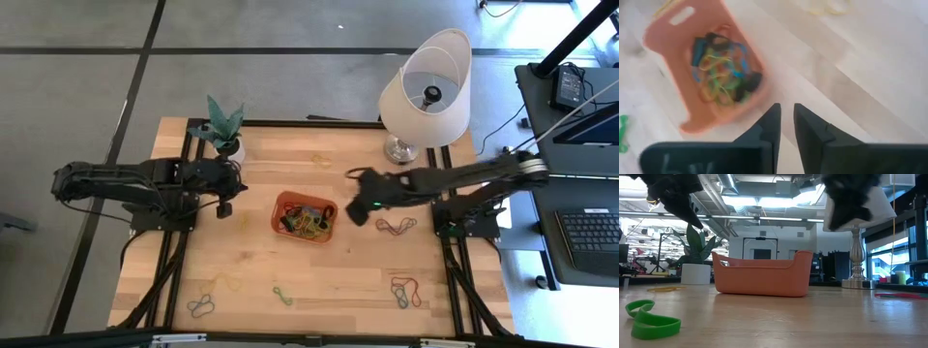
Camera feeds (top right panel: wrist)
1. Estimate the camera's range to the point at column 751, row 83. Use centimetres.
Maybe 26.6 centimetres.
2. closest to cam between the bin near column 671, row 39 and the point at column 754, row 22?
The closer one is the bin near column 671, row 39.
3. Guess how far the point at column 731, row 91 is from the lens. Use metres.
The camera is 0.271 metres from the point at column 731, row 91.
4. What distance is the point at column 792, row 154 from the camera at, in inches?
Roughly 9.7 inches.
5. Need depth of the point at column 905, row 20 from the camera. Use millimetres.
About 252 millimetres from the camera.
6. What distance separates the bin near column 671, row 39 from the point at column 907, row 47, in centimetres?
Just about 38.5 centimetres.
